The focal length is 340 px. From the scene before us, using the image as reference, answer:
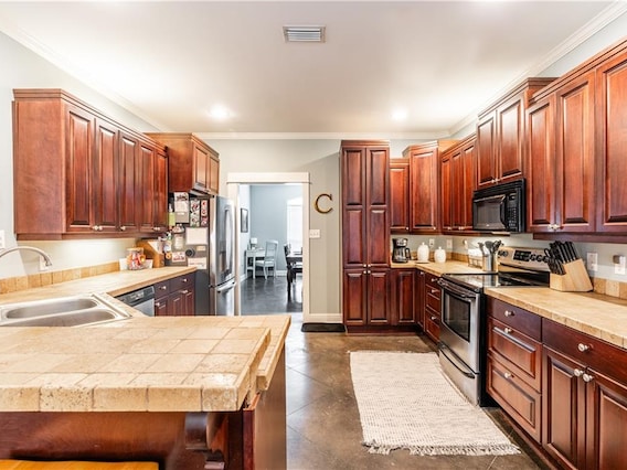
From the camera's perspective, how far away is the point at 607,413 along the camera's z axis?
54.9 inches

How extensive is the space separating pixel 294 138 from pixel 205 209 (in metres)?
1.67

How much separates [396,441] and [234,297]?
315 centimetres

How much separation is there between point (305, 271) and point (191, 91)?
2626mm

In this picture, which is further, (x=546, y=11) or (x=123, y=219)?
(x=123, y=219)

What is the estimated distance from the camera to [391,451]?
6.76 ft

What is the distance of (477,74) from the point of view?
3.01 metres

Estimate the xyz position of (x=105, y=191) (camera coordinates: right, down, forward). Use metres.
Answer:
(-1.71, -0.36, 2.88)

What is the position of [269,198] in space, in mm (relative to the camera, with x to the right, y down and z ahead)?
(-1227, -1052, 9753)

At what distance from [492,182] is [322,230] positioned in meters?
2.44

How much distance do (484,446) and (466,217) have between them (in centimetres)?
225

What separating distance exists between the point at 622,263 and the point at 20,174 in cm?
392

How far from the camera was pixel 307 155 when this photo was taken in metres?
4.85

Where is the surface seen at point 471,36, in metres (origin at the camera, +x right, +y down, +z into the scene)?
(1.15, -1.43, 2.42)

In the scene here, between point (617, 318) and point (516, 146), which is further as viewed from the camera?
point (516, 146)

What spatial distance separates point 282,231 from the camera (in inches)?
385

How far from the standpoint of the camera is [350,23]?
230 cm

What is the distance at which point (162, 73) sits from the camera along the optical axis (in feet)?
10.0

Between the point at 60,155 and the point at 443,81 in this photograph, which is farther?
the point at 443,81

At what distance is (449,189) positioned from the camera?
402cm

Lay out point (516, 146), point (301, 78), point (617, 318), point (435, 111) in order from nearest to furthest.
point (617, 318) → point (516, 146) → point (301, 78) → point (435, 111)

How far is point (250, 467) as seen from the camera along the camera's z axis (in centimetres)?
89

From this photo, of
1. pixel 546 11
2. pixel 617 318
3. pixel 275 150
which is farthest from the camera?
pixel 275 150
